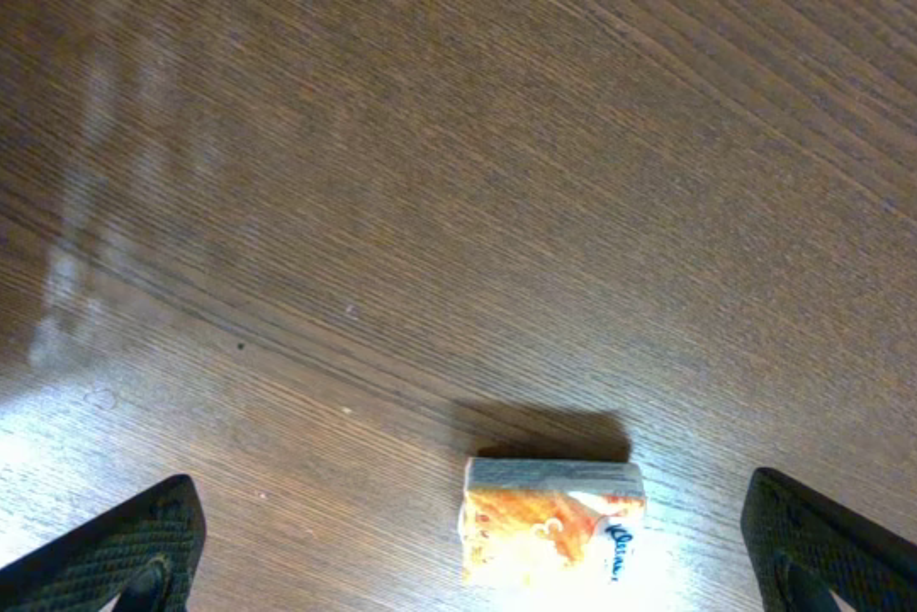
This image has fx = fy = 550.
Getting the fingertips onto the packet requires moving 3.1 centimeters right, 9.7 centimeters down and 9.0 centimeters forward.
